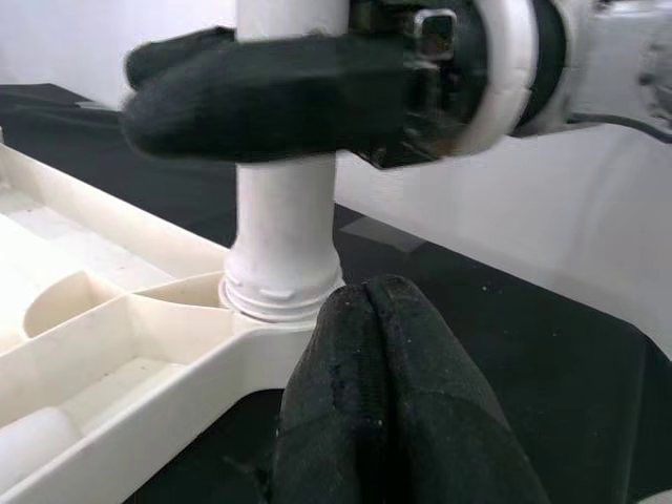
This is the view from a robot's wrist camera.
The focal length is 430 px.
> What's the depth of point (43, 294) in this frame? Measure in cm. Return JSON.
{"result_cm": 21.4}
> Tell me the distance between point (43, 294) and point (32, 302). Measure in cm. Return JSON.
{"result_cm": 0.6}
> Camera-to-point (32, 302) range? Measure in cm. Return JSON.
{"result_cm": 21.0}
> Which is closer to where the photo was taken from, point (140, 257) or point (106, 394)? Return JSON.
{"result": "point (106, 394)"}
